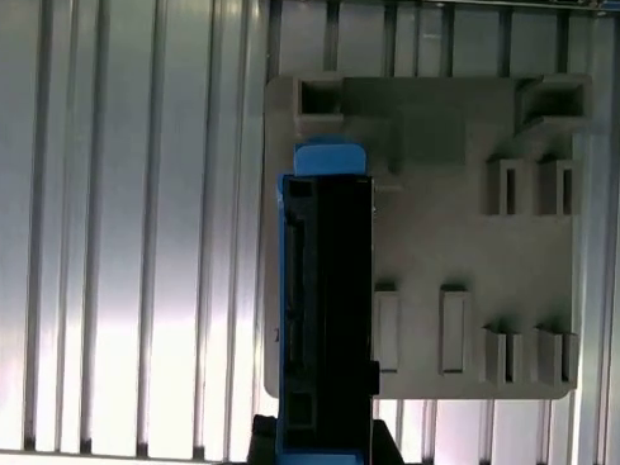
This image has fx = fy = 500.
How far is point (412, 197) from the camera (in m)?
0.338
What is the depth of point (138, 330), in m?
0.348
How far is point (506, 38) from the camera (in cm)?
34.3
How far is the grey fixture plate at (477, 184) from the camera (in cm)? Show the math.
Real size ≈ 21.6 cm
Opposite edges: (426, 79), (426, 397)
Apparent size = 397 - 79 = 318 px
Distance from the camera = focal length × real size / apparent size = 500 × 21.6 / 318 = 34.0 cm
